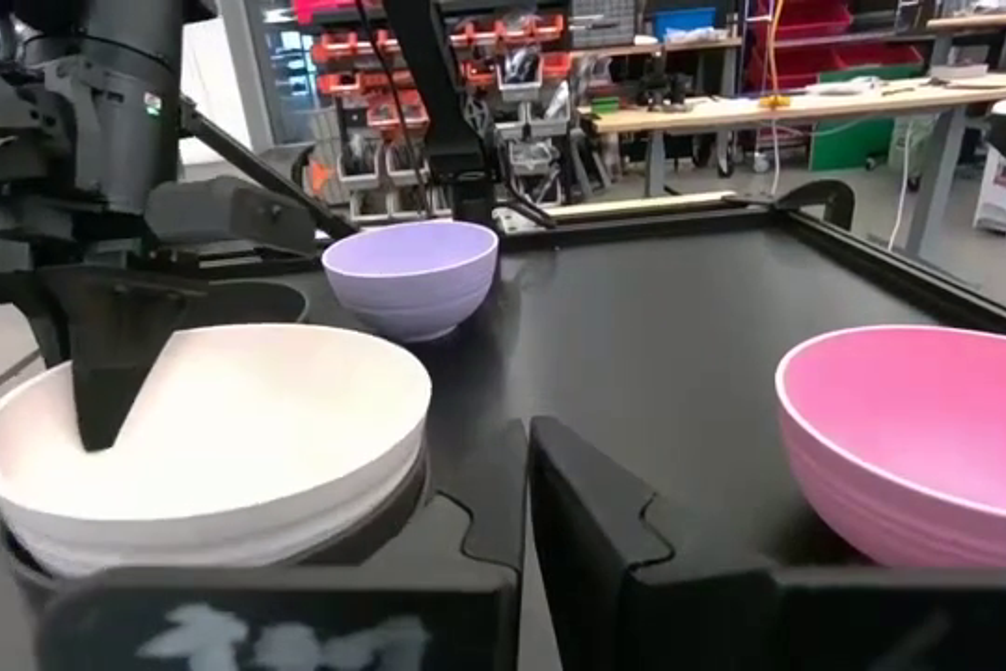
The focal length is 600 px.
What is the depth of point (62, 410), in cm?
23.7
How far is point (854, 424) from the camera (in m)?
0.312
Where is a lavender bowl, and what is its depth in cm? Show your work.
Location: (421, 287)
Edges: (334, 292), (493, 272)
Size in pixels = √((493 − 334)² + (292 − 272)²) = 160 px
Physical size ≈ 12.8 cm
Depth = focal length × physical size ÷ size in pixels = 600 × 12.8 ÷ 160 = 48.0 cm
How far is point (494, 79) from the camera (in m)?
2.108
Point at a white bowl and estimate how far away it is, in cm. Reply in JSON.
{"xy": [265, 448], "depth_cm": 27.9}
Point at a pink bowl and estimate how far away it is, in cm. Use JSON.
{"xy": [919, 412], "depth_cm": 30.9}
